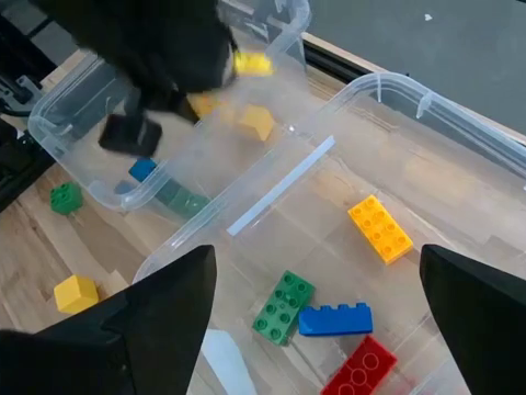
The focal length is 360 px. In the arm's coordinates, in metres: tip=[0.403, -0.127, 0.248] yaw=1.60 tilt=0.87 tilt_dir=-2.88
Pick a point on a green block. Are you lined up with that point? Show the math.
Green block: pixel (289, 297)
Going straight down, the gripper lands at: (369, 337)
Offset right in the image: about -0.073 m
Offset up in the image: about 0.039 m
Image right, in the arm's axes = (cos(yaw), sin(yaw)) = (cos(1.60), sin(1.60)) = (-0.029, 1.000)
Image up, in the arm's axes = (-sin(yaw), cos(yaw)) = (-1.000, -0.029)
Move = offset right * image right + offset up * image up = -0.073 * (-0.029, 1.000) + 0.039 * (-1.000, -0.029) = (-0.037, -0.074) m
Goal = tip + move = (0.403, -0.127) + (-0.037, -0.074) = (0.366, -0.201) m
Length of the move = sqrt((-0.037)^2 + (-0.074)^2) = 0.083 m
Lined up (within 0.02 m)? 0.083 >= 0.02, so no
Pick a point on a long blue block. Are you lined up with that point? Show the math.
Long blue block: pixel (345, 319)
Going straight down, the gripper lands at: (369, 337)
Offset right in the image: about -0.021 m
Offset up in the image: about 0.016 m
Image right, in the arm's axes = (cos(yaw), sin(yaw)) = (cos(1.60), sin(1.60)) = (-0.029, 1.000)
Image up, in the arm's axes = (-sin(yaw), cos(yaw)) = (-1.000, -0.029)
Move = offset right * image right + offset up * image up = -0.021 * (-0.029, 1.000) + 0.016 * (-1.000, -0.029) = (-0.015, -0.021) m
Goal = tip + move = (0.403, -0.127) + (-0.015, -0.021) = (0.388, -0.148) m
Length of the move = sqrt((-0.015)^2 + (-0.021)^2) = 0.026 m
Lined up (within 0.02 m)? 0.026 >= 0.02, so no
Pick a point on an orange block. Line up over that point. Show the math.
Orange block: pixel (389, 240)
Going straight down, the gripper lands at: (369, 337)
Offset right in the image: about 0.027 m
Offset up in the image: about 0.089 m
Image right, in the arm's axes = (cos(yaw), sin(yaw)) = (cos(1.60), sin(1.60)) = (-0.029, 1.000)
Image up, in the arm's axes = (-sin(yaw), cos(yaw)) = (-1.000, -0.029)
Move = offset right * image right + offset up * image up = 0.027 * (-0.029, 1.000) + 0.089 * (-1.000, -0.029) = (-0.090, 0.024) m
Goal = tip + move = (0.403, -0.127) + (-0.090, 0.024) = (0.313, -0.103) m
Length of the move = sqrt((-0.090)^2 + 0.024^2) = 0.093 m
Lined up to begin with (within 0.02 m)? 0.093 >= 0.02, so no
